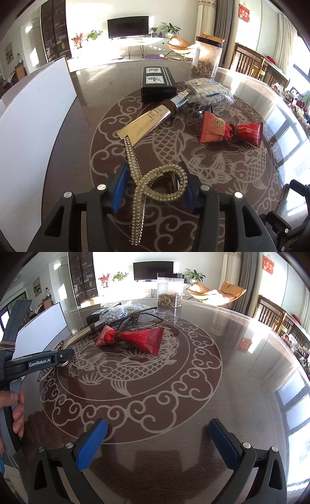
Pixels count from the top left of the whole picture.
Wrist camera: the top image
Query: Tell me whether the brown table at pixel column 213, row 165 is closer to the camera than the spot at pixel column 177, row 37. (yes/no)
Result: yes
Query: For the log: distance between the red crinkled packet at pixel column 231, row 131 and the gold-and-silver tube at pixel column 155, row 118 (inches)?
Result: 4.2 inches
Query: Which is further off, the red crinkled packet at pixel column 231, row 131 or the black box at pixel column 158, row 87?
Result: the black box
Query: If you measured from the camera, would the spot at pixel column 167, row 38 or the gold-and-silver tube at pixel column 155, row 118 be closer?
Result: the gold-and-silver tube at pixel column 155, row 118
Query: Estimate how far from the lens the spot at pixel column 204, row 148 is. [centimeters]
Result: 14.5 centimeters
